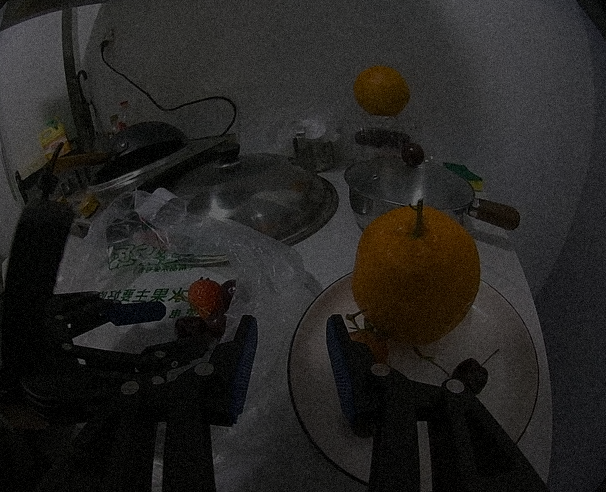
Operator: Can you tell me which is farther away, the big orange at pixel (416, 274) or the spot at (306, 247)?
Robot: the spot at (306, 247)
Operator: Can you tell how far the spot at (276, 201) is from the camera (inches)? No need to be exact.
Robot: approximately 13 in
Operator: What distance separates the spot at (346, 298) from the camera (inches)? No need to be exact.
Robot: approximately 8 in
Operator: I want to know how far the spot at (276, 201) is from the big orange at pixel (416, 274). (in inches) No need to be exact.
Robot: approximately 9 in
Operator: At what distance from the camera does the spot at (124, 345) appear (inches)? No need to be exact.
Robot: approximately 7 in
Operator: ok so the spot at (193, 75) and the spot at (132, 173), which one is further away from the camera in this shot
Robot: the spot at (193, 75)
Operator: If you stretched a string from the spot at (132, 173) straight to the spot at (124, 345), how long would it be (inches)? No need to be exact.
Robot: approximately 13 in
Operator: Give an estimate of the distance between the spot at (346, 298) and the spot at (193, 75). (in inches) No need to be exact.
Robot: approximately 29 in
